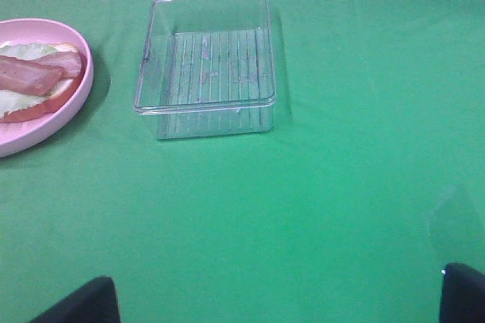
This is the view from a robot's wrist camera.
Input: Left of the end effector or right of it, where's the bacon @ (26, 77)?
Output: left
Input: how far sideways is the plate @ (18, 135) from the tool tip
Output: 0.233 metres left
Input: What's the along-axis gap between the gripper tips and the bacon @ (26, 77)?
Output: 0.368 metres
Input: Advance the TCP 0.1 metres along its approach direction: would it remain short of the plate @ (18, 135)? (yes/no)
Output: yes
